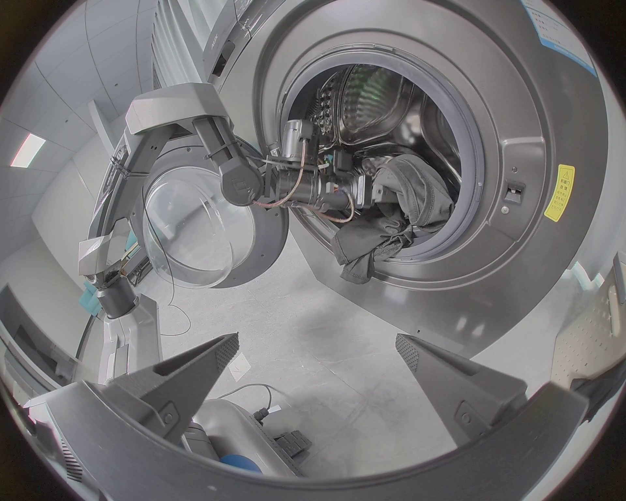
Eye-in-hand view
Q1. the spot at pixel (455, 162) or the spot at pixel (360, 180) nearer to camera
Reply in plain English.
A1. The spot at pixel (360, 180) is nearer the lens.

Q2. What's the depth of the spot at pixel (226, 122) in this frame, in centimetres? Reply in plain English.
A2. Looks like 17.2cm.

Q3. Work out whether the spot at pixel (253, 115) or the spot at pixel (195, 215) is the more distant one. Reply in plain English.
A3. The spot at pixel (195, 215) is farther.

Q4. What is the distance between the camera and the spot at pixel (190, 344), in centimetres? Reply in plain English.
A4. It's 68.0cm away.

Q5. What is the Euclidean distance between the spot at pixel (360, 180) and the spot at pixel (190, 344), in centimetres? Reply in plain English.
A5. roughly 102.0cm

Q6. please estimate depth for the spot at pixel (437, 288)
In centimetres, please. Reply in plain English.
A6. 24.6cm or so.

